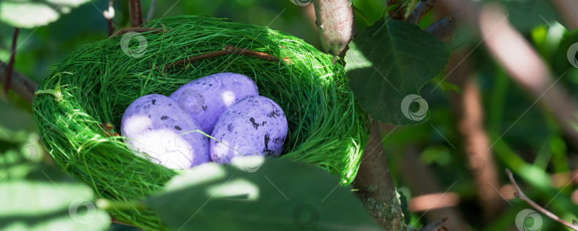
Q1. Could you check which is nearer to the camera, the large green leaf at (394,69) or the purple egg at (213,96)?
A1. the large green leaf

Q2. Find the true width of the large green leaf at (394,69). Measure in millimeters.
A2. 29 mm

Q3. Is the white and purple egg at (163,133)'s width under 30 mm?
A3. yes

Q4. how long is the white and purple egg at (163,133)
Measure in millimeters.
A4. 31 mm

